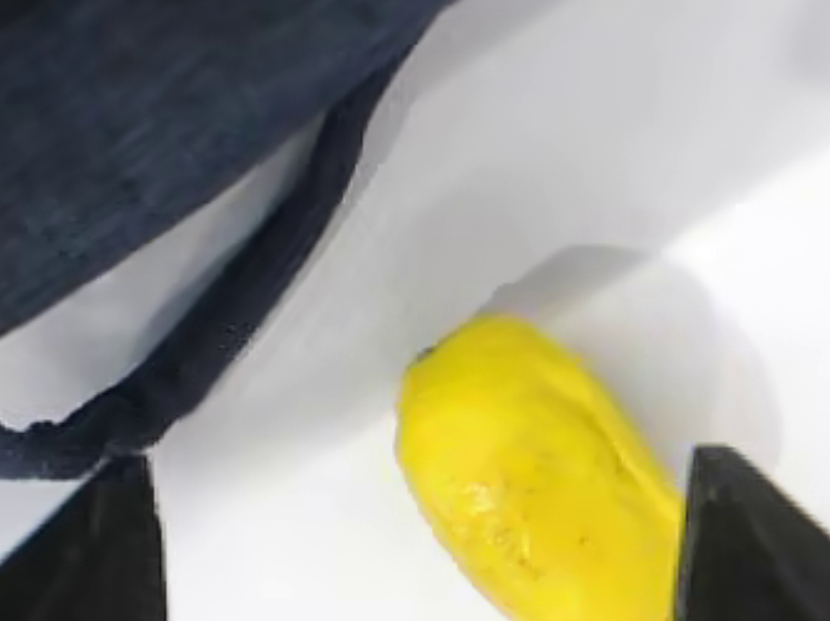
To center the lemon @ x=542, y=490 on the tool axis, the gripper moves 2.6 centimetres to the right and 5.7 centimetres down.
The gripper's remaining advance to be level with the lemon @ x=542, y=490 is 9.0 centimetres.
